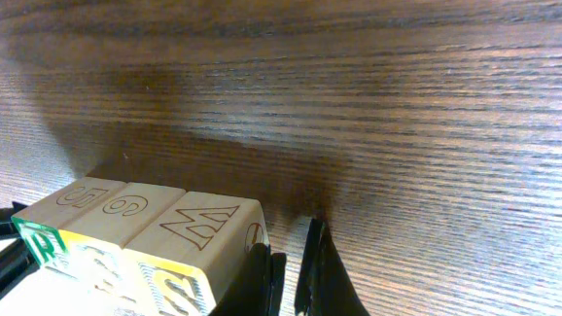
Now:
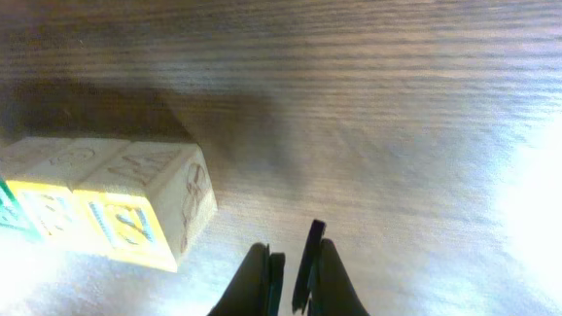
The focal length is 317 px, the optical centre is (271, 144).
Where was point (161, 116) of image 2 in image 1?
[224, 169]
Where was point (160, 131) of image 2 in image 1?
[221, 185]
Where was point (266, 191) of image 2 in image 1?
hidden
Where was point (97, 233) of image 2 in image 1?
[147, 297]
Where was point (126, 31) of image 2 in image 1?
[196, 80]
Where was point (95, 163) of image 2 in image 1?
[151, 218]
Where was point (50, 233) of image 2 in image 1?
[97, 287]
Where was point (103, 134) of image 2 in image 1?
[160, 182]
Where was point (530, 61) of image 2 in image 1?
out of view
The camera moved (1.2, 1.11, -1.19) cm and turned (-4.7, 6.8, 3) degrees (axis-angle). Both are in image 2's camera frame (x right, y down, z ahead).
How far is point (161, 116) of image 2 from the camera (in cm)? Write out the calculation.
Same point in image 1: (224, 169)
Lens distortion: small
Without the rotation = (224, 169) rotated by (4.7, -6.8, -3) degrees = (186, 147)
Shift in y = 147 − 116 = 31 px
Pixels from centre = 147 − 144 = 3 px
Depth = (focal length × move down − pixels from centre × move ahead) ÷ shift = (317 × 1.11 − 3 × (-1.19)) ÷ 31 = (351.87 − (-3.57)) ÷ 31 = 355.44 ÷ 31 = 11.5 cm
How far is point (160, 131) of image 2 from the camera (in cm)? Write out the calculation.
Same point in image 1: (221, 185)
Lens distortion: small
Without the rotation = (221, 185) rotated by (4.7, -6.8, -3) degrees = (184, 163)
Shift in y = 163 − 131 = 32 px
Pixels from centre = 163 − 144 = 19 px
Depth = (focal length × move down − pixels from centre × move ahead) ÷ shift = (317 × 1.11 − 19 × (-1.19)) ÷ 32 = (351.87 − (-22.61)) ÷ 32 = 374.48 ÷ 32 = 11.7 cm
